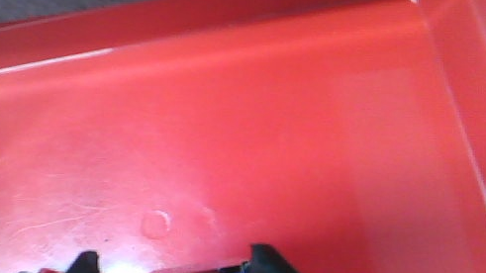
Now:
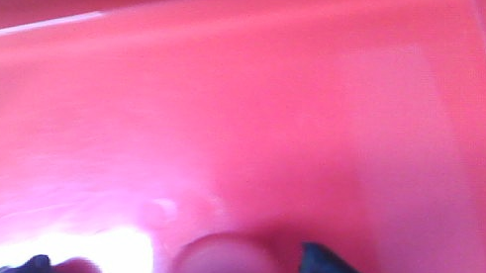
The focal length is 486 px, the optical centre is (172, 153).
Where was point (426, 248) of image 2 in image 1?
[397, 252]
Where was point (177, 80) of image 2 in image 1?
[174, 107]
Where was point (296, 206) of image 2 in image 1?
[280, 216]
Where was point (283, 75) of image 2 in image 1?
[267, 101]
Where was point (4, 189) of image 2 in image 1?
[21, 204]
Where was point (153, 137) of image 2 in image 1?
[153, 157]
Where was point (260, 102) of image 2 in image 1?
[247, 125]
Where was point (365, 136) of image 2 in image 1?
[340, 153]
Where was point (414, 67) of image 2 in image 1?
[381, 93]
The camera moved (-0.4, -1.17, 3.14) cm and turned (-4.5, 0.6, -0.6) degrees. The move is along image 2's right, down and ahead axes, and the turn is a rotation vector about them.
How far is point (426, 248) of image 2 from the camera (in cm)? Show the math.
Match in image 1: (397, 252)
Lens distortion: small
With the camera's turn undone = (397, 252) rotated by (4.5, -0.6, 0.6) degrees = (387, 215)
Shift in x = 387 - 426 = -39 px
Pixels from centre = 387 - 172 = 215 px
Depth = (focal length * move right - pixels from centre * move ahead) / shift = (486 * (-0.4) - 215 * 3.14) / (-39) = (-194.4 - 675.1) / (-39) = -869.5 / (-39) = 22.3 cm
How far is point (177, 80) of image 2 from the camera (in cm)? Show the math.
Match in image 1: (174, 107)
Lens distortion: small
With the camera's turn undone = (174, 107) rotated by (4.5, -0.6, 0.6) degrees = (170, 68)
Shift in y = 68 - 80 = -12 px
Pixels from centre = 68 - 153 = -85 px
Depth = (focal length * move down - pixels from centre * move ahead) / shift = (486 * (-1.17) - (-85) * 3.14) / (-12) = (-568.62 - (-266.9)) / (-12) = -301.72 / (-12) = 25.1 cm
